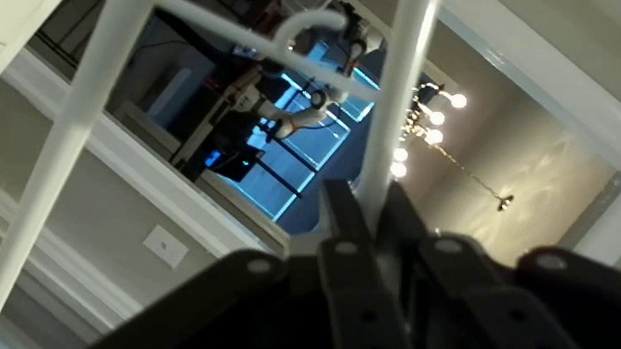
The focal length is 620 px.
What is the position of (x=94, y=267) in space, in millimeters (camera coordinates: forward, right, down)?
(1674, -590, 254)

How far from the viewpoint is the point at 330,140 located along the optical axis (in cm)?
438.2

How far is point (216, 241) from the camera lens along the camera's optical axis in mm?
1690

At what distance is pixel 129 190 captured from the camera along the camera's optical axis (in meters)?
1.676

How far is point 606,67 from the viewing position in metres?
1.804

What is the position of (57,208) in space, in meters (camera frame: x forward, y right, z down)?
(1.661, -0.694, 0.094)

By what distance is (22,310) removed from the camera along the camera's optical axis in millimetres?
1669

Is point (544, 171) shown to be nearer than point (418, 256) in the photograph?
No

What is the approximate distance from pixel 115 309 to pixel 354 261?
5.360 feet

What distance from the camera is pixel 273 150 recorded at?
4.382m

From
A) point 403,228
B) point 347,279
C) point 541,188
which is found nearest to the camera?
point 347,279

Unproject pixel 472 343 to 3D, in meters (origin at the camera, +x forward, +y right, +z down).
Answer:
(0.104, 0.026, 0.027)

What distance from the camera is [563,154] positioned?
3.807 metres

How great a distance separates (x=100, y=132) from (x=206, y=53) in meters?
2.440

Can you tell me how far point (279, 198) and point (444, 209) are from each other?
1.104 m

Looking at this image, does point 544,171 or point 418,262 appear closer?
point 418,262

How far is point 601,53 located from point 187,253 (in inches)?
50.20

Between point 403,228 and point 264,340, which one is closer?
point 264,340

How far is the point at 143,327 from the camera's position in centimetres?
10.1

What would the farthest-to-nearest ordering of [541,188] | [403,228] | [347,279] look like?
[541,188] > [403,228] > [347,279]

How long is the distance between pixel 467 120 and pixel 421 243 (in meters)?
4.135

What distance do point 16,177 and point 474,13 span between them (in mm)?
1339

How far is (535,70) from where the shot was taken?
178.1 cm
